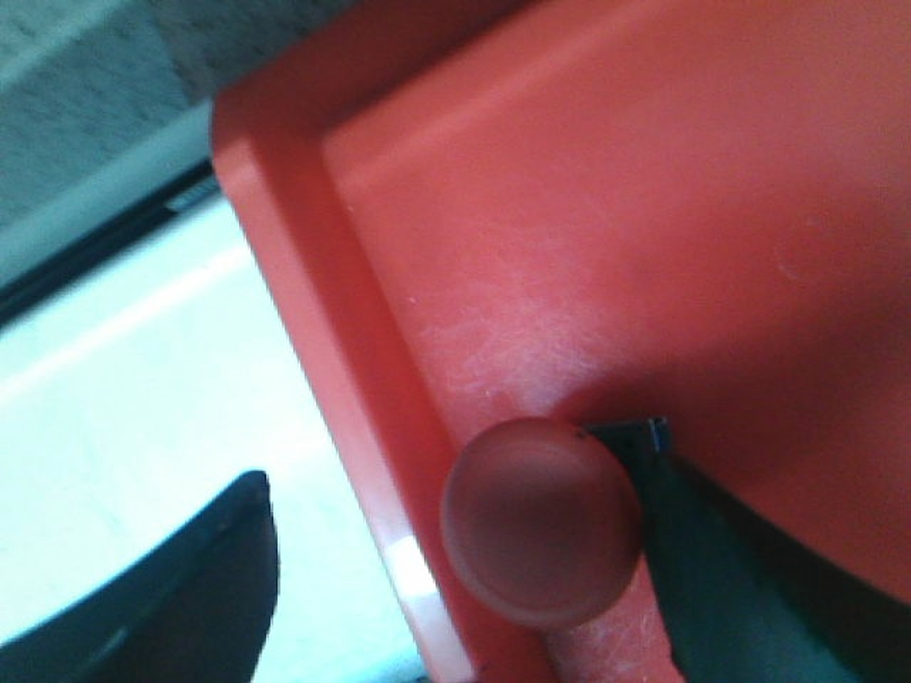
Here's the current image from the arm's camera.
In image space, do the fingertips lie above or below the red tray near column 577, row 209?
below

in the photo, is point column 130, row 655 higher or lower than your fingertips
lower

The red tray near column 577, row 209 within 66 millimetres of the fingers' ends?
no

